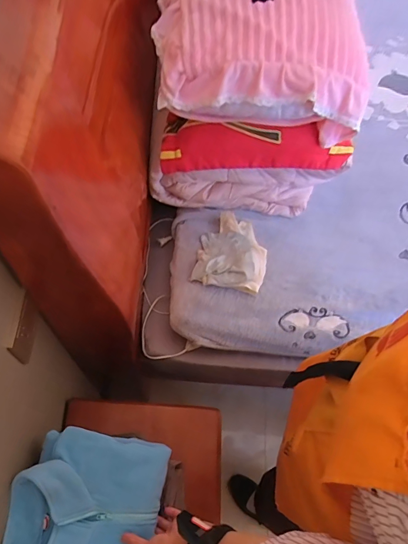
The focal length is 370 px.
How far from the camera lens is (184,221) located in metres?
1.075

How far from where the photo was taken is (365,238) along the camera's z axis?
3.549 feet

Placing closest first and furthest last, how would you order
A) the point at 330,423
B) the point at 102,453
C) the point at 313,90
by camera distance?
the point at 330,423
the point at 102,453
the point at 313,90

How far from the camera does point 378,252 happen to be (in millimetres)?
1061

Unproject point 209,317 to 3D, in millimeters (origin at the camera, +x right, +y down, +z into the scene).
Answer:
(10, 116, 871)

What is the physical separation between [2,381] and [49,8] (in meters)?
0.592

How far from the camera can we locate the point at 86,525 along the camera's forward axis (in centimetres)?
52.4

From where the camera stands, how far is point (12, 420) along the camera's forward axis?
2.147 feet

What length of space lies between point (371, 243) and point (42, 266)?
87.5 centimetres

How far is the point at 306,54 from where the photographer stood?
77.8cm

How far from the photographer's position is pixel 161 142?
0.890m

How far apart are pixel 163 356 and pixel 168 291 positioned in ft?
0.585

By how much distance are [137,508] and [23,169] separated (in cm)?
53.7

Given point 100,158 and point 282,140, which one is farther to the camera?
point 282,140

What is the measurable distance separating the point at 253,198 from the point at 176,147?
0.283 m

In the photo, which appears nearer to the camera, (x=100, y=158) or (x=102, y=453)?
(x=102, y=453)

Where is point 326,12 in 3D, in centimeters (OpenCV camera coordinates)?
(21.2, -44.6, 81.5)

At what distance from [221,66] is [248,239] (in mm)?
385

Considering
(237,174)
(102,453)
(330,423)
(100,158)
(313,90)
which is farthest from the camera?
(237,174)

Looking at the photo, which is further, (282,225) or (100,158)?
(282,225)

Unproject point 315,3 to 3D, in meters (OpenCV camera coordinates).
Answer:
(0.193, -0.461, 0.815)

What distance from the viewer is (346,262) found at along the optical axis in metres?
1.039

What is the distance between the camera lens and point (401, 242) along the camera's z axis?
3.580 feet
